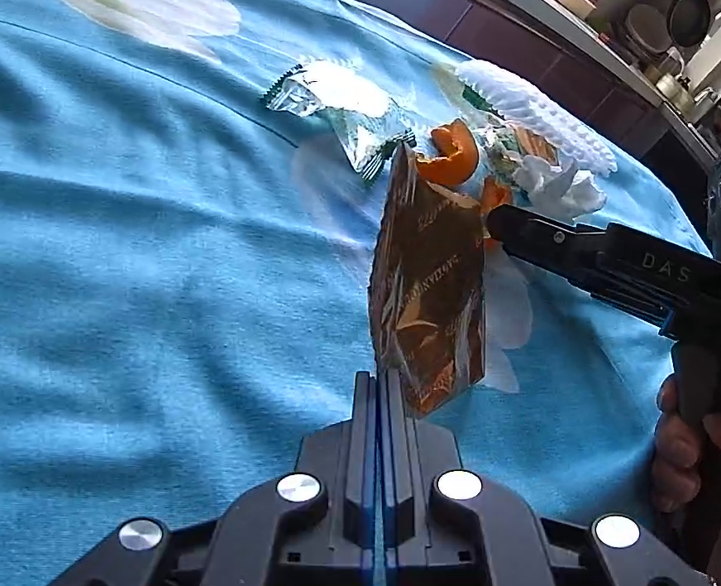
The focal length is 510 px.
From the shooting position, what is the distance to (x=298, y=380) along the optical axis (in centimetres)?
15.6

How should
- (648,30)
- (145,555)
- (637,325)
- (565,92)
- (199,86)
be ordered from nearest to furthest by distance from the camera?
1. (145,555)
2. (199,86)
3. (637,325)
4. (565,92)
5. (648,30)

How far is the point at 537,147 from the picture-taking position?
0.972 feet

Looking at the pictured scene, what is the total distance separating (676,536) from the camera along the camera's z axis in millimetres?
205

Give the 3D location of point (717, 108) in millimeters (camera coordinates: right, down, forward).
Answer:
(1292, -646, 1422)

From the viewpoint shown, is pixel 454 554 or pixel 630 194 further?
pixel 630 194

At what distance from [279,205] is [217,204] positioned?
2.8 cm

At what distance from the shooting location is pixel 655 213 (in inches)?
21.60

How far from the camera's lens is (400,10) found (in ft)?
2.272

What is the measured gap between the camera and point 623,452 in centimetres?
22.8

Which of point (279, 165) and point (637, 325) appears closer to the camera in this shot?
point (279, 165)

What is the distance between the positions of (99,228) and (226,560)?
0.383ft

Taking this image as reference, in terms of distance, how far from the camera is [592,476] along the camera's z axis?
0.203 metres

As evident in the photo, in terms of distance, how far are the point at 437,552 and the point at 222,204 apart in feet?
0.480

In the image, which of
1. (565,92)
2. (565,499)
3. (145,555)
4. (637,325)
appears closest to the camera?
(145,555)

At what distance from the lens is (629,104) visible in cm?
130.6

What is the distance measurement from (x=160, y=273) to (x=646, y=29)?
2196 millimetres

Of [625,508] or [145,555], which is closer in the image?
[145,555]

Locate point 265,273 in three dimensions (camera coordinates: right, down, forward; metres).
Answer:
(-0.033, -0.007, 0.174)

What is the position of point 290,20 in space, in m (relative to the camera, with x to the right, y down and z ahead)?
(-0.048, -0.183, 0.307)

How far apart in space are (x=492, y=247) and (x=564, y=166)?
65 millimetres

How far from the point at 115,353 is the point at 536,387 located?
0.582ft

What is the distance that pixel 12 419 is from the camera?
0.100 m
